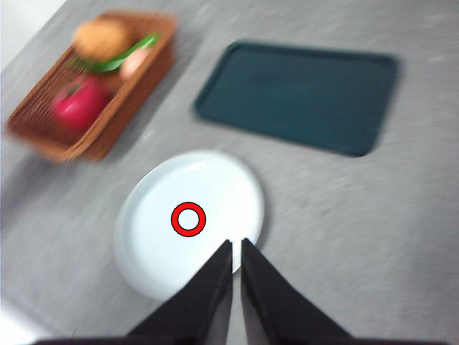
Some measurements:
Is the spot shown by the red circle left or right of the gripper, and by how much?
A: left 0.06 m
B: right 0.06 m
A: left 0.06 m
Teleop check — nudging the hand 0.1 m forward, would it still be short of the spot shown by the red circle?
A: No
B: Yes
B: Yes
